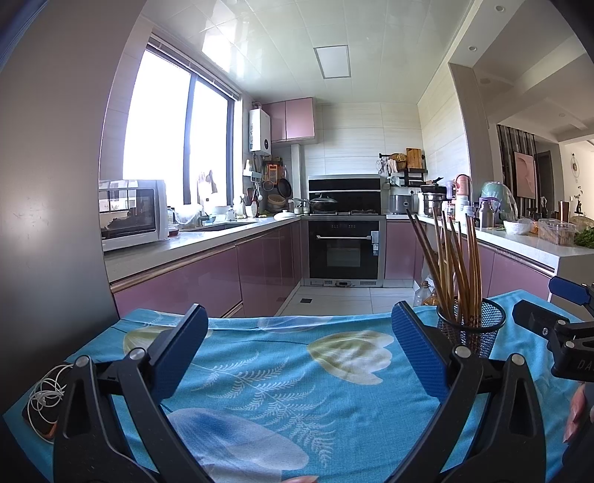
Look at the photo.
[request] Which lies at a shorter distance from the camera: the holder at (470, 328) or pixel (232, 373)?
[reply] the holder at (470, 328)
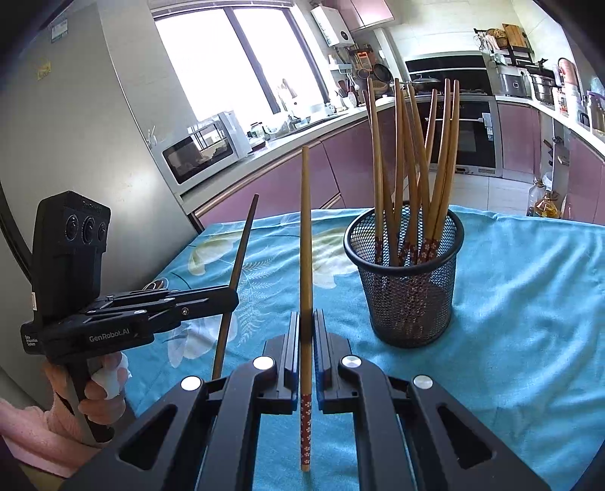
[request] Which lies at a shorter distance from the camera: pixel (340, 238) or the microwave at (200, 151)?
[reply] pixel (340, 238)
